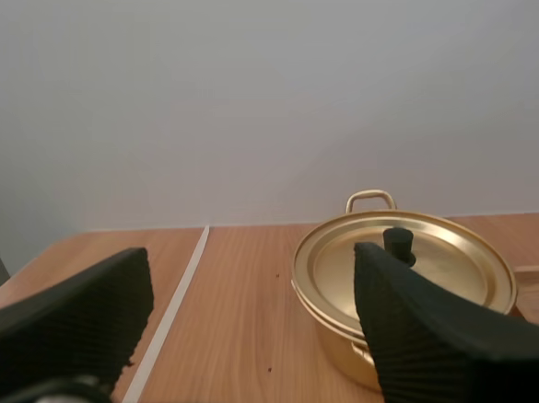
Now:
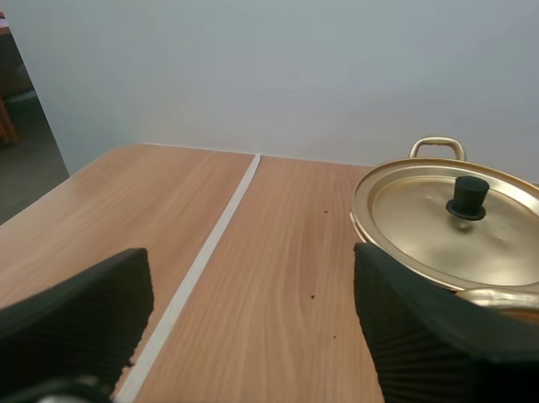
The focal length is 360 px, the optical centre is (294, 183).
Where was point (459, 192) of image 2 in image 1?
[388, 245]
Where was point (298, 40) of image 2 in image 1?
[229, 117]
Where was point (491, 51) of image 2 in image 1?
[403, 107]
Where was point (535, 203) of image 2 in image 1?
[458, 240]
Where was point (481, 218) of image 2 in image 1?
[412, 265]
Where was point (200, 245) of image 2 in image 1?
[152, 333]
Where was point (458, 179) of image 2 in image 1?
[385, 233]
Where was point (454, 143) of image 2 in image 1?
[384, 194]
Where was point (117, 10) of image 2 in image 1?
[49, 108]
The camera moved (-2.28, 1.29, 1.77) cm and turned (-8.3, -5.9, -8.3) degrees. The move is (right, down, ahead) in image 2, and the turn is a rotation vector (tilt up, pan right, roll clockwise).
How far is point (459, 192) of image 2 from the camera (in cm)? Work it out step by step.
Match in image 1: (388, 245)
Lens distortion: small
Corrected for the turn = (388, 245) rotated by (8.3, 5.9, 8.3) degrees = (420, 209)
Shift in x = 420 - 459 = -39 px
Pixels from centre = 420 - 294 = 126 px
Depth = (focal length * move right - pixels from centre * move ahead) / shift = (360 * (-2.28) - 126 * 1.77) / (-39) = (-820.8 - 223.02) / (-39) = -1043.82 / (-39) = 26.8 cm
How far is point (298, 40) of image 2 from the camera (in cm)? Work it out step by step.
Match in image 1: (229, 117)
Lens distortion: small
Corrected for the turn = (229, 117) rotated by (8.3, 5.9, 8.3) degrees = (279, 56)
Shift in x = 279 - 298 = -19 px
Pixels from centre = 279 - 294 = -15 px
Depth = (focal length * move right - pixels from centre * move ahead) / shift = (360 * (-2.28) - (-15) * 1.77) / (-19) = (-820.8 - (-26.55)) / (-19) = -794.25 / (-19) = 41.8 cm
